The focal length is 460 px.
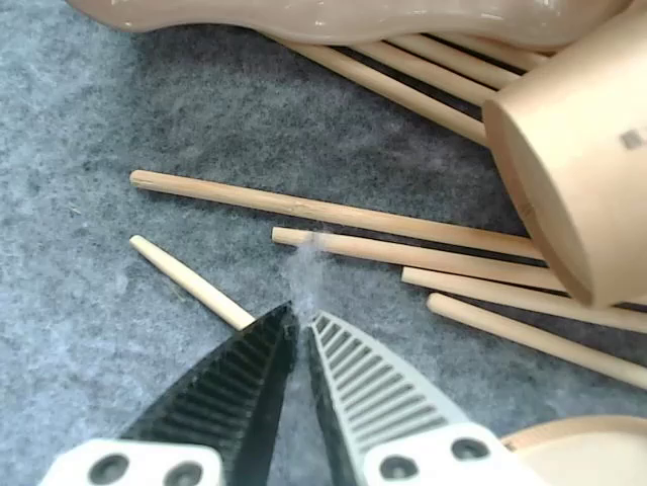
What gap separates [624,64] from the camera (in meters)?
0.079

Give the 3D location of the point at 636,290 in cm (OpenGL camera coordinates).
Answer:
(5.8, -0.9, -8.5)

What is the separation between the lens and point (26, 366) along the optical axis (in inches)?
5.72

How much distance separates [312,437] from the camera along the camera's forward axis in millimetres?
126

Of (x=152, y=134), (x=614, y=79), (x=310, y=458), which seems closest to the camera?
(x=614, y=79)

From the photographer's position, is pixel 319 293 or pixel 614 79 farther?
pixel 319 293

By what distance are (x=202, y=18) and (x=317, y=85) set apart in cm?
4.0

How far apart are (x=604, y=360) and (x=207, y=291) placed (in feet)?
0.375

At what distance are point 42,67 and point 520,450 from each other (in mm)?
191

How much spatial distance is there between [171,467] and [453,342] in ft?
0.285

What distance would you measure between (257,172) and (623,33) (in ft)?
0.323

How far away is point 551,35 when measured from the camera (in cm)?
13.0

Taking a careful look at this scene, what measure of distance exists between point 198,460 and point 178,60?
0.411 feet

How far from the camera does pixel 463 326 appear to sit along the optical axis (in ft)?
0.436

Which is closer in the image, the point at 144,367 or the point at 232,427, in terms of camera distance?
the point at 232,427

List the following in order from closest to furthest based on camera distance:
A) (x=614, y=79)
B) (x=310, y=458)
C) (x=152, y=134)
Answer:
(x=614, y=79)
(x=310, y=458)
(x=152, y=134)

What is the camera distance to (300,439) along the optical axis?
12.7cm

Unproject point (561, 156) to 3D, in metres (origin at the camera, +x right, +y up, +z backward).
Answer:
(0.042, 0.015, -0.081)

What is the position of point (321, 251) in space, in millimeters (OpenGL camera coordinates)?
(0, -3, -138)

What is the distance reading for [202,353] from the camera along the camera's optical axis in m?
0.140

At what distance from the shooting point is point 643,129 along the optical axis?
0.075 metres

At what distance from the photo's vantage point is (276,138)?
145 mm
